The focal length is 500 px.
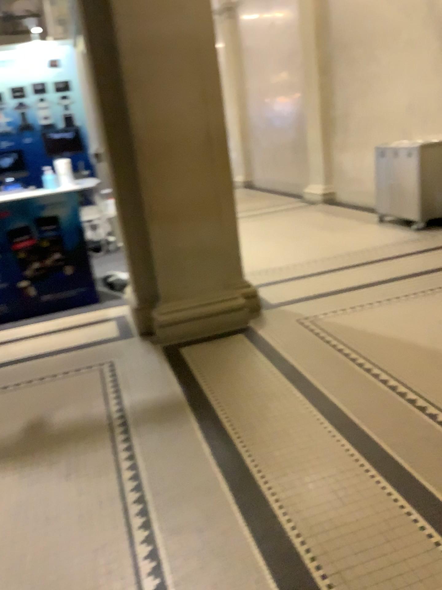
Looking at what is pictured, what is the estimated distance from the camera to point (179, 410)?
2775 mm

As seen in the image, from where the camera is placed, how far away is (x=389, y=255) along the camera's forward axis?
473cm

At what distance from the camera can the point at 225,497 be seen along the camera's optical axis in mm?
2074

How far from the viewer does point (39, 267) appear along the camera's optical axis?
4.63 m

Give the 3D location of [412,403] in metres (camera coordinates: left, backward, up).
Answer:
(-1.00, -2.59, -0.60)

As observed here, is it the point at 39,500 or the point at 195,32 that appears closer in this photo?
the point at 39,500

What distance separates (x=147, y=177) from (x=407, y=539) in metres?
2.67

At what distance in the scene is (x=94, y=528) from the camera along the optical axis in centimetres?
201

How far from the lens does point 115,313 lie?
4.45m

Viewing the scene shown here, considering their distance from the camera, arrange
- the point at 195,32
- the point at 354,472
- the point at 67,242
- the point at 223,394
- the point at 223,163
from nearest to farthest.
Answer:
the point at 354,472
the point at 223,394
the point at 195,32
the point at 223,163
the point at 67,242

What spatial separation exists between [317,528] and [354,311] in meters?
2.24

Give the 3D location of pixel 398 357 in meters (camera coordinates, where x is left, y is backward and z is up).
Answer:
(-1.11, -3.09, -0.43)

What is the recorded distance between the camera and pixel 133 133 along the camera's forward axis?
3.37 m

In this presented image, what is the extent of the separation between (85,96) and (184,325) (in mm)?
1729

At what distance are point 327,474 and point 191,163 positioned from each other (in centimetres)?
230

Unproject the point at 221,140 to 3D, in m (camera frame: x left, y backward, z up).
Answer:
(-0.01, -3.66, 1.09)

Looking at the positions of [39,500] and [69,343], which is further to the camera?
[69,343]

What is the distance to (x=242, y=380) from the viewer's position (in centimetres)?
302

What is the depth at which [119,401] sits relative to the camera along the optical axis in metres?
2.95

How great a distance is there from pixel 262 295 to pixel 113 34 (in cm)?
232

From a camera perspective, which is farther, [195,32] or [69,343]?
[69,343]

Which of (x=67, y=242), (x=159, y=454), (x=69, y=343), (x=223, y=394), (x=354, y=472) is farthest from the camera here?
(x=67, y=242)

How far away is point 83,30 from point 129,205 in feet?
3.84
